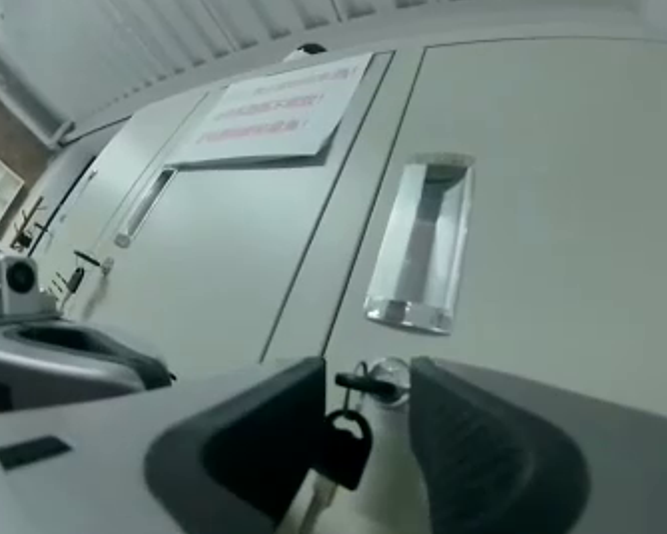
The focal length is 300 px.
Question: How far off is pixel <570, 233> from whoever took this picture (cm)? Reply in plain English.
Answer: 11.5 cm, roughly.

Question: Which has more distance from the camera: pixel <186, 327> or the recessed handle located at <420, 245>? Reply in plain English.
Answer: Farther: pixel <186, 327>

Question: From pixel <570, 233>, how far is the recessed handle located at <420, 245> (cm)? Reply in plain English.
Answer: Somewhere around 7.3 cm.

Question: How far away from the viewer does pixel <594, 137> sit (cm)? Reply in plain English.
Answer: The depth is 12.4 cm.

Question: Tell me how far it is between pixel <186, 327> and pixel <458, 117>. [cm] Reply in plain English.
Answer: roughly 22.4 cm

